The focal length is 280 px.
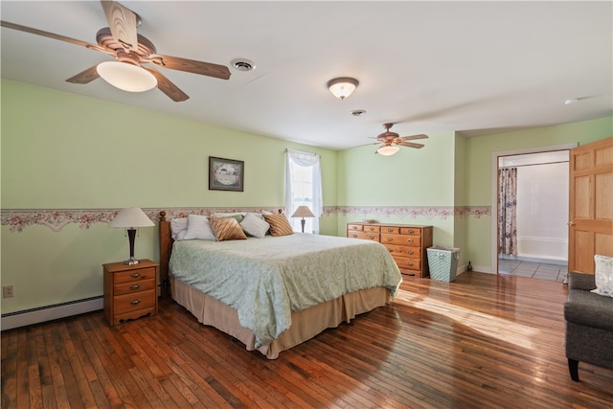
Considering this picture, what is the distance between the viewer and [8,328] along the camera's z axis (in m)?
2.64

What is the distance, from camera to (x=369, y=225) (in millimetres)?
5148

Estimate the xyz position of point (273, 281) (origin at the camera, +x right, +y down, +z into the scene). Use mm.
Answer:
(-254, 590, 2154)

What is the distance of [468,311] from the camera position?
3.11 metres

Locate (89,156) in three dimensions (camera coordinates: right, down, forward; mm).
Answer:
(-2416, -533, 3117)

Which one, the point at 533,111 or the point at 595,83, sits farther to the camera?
the point at 533,111

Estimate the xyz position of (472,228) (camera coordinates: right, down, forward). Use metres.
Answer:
(2.98, 0.43, 5.01)

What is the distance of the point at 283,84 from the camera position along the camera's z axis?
8.93 ft

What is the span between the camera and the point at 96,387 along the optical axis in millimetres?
1839

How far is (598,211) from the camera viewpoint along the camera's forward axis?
137 inches

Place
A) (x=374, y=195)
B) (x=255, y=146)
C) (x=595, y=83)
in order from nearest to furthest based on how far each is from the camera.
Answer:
1. (x=595, y=83)
2. (x=255, y=146)
3. (x=374, y=195)

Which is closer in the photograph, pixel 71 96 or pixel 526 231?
pixel 71 96

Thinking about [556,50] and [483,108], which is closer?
[556,50]

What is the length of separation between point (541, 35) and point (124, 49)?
2735mm

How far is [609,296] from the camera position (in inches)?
80.4

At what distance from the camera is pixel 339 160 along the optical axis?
620 cm

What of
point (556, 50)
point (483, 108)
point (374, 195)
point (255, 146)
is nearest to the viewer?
point (556, 50)

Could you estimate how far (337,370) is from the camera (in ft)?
6.65

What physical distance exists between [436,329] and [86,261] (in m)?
3.75

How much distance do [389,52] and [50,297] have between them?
3972mm

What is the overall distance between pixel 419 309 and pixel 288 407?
6.76ft

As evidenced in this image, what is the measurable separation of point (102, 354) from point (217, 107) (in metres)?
2.69

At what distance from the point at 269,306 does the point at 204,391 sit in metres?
0.66
